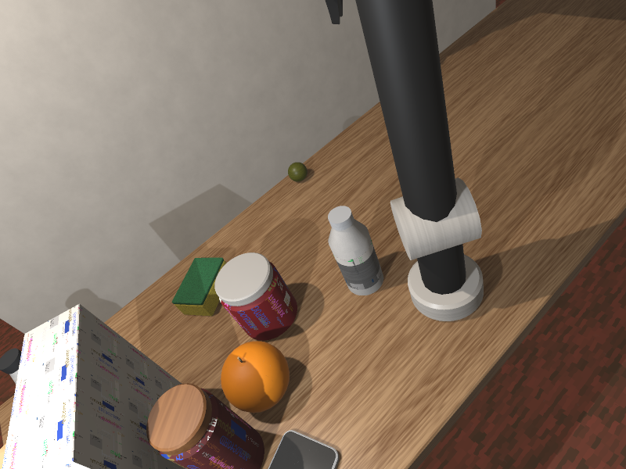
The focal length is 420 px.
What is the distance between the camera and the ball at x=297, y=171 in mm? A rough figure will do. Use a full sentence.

Relative to the camera, the ball at x=297, y=171 sits at a depth of 790 mm.

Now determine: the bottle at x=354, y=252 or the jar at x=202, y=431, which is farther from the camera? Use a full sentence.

Of the bottle at x=354, y=252 and the jar at x=202, y=431, the one sitting further away is the bottle.

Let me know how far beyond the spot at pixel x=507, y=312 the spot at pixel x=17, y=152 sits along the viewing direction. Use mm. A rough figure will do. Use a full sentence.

The distance from the camera to the spot at pixel x=17, y=152 minus the distance to the spot at pixel x=507, y=312 comes out to 326 mm.

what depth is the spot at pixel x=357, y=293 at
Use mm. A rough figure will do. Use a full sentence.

The distance from the camera to the spot at pixel x=357, y=293 is 589 mm.

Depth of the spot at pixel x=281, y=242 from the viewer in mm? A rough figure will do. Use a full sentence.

The distance from the camera to the spot at pixel x=281, y=242 is 717 mm.

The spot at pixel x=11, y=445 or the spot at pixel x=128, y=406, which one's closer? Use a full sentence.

Between the spot at pixel x=128, y=406 and the spot at pixel x=11, y=445, the one that comes first in depth is the spot at pixel x=11, y=445.

